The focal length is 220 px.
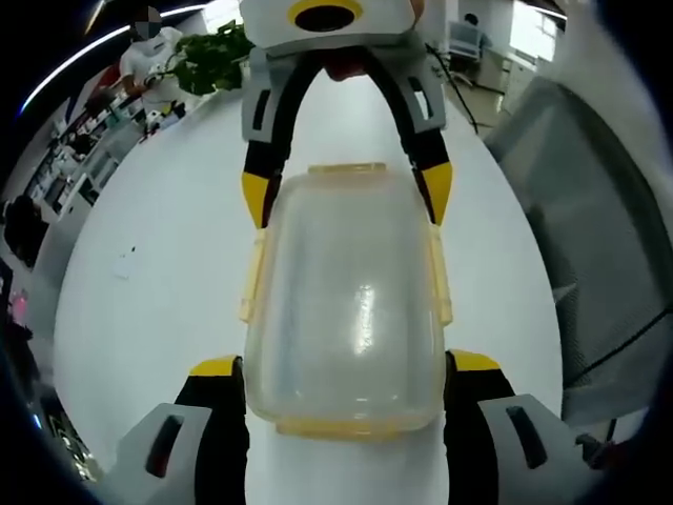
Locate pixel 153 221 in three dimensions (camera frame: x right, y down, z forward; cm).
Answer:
(-32.4, -5.5, 27.8)

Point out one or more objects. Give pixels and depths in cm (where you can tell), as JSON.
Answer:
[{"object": "white table", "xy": [158, 274], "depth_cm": 22.4}, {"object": "potted plant", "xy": [210, 58]}, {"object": "clear plastic container", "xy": [347, 305]}, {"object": "grey mesh chair", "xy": [599, 242]}]

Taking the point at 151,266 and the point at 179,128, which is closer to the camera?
the point at 151,266

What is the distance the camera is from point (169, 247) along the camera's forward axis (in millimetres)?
243

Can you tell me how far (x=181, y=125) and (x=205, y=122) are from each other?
0.172 metres

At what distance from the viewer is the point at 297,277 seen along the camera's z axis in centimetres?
16.9

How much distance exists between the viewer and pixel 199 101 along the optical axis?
1.881ft

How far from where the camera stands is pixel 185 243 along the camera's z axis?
0.793ft

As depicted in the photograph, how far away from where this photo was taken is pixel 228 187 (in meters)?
0.281

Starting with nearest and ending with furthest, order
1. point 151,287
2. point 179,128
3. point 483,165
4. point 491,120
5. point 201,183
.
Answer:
point 151,287 < point 483,165 < point 201,183 < point 179,128 < point 491,120

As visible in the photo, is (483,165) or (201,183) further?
(201,183)

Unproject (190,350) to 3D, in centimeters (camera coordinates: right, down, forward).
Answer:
(-15.6, 10.0, 17.5)

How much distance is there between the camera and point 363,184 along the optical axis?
19.2 cm

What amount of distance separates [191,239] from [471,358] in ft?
1.017

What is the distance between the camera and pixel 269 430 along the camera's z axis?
137 mm

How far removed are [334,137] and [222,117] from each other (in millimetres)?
366

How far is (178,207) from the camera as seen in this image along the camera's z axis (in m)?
0.280

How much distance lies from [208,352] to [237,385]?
13.8cm
